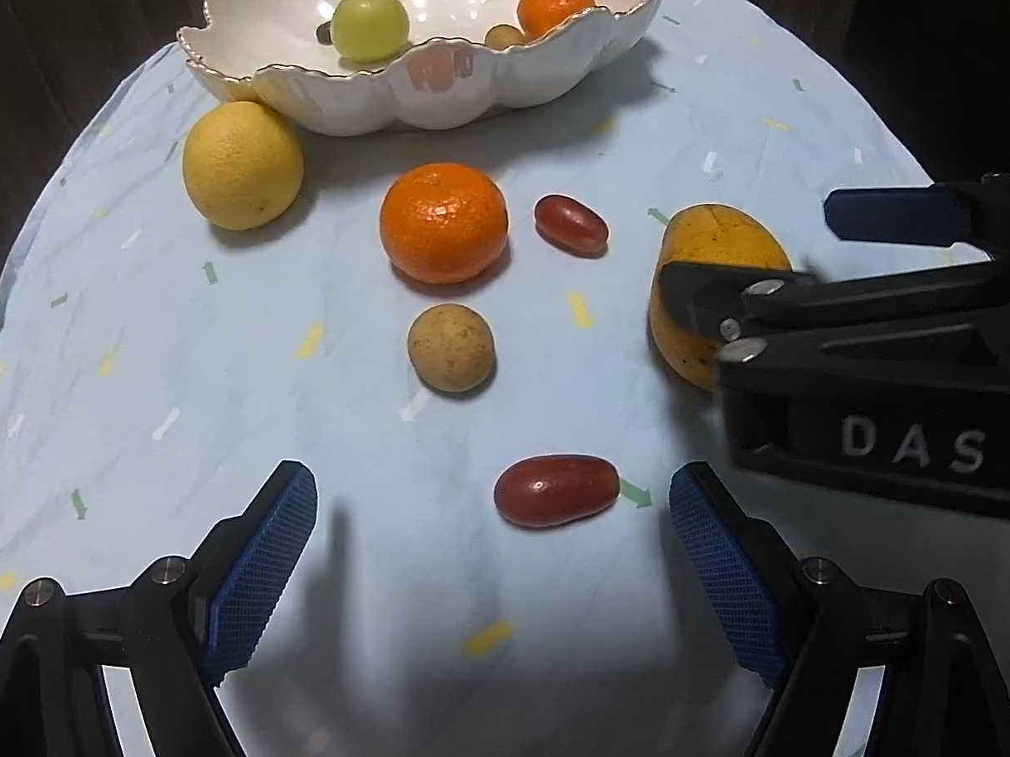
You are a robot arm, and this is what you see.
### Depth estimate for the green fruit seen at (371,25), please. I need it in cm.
25 centimetres

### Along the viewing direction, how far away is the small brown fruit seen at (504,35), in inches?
10 inches

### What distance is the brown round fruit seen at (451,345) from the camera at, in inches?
6 inches

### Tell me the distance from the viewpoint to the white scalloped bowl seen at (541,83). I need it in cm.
20 centimetres

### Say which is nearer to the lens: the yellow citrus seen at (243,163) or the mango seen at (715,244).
the mango

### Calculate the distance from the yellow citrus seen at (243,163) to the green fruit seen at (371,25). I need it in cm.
14 centimetres

